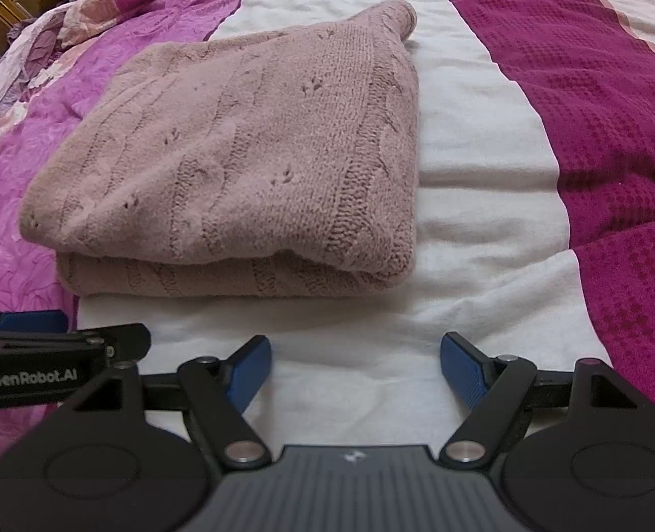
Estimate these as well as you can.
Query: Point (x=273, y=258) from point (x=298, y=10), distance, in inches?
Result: 14.3
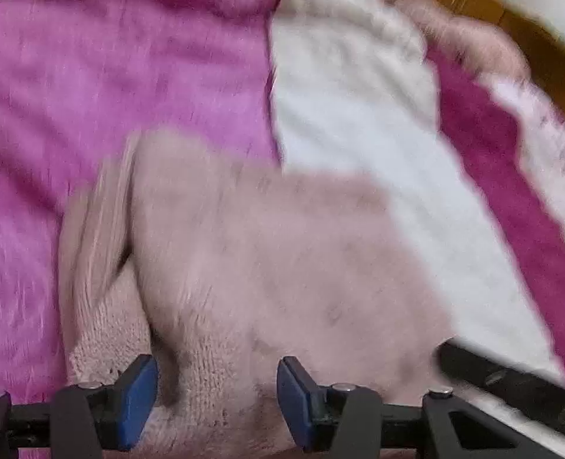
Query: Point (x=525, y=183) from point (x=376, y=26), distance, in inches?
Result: 13.8
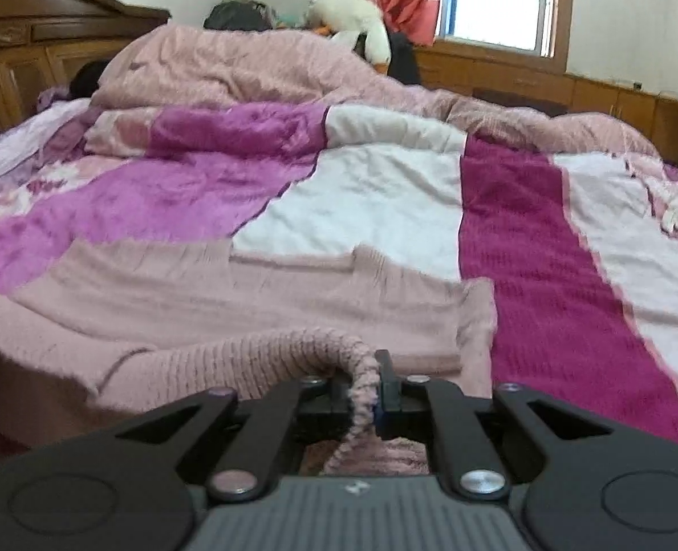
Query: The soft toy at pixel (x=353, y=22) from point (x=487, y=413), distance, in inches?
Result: 99.8
